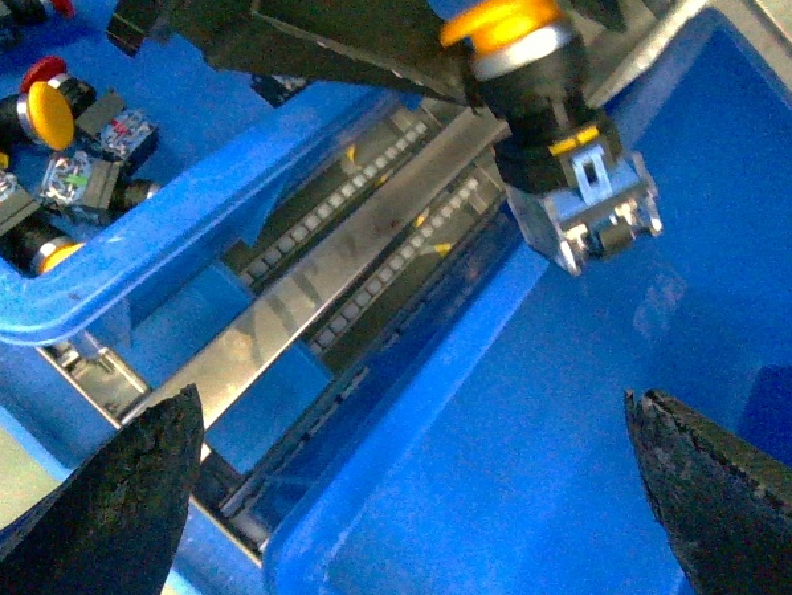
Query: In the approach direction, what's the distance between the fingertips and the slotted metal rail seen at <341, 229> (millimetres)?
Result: around 276 millimetres
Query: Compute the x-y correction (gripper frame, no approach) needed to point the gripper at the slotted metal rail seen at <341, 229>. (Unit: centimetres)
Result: left: 2.9 centimetres / down: 8.4 centimetres
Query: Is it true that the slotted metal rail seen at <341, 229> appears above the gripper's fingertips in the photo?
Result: yes
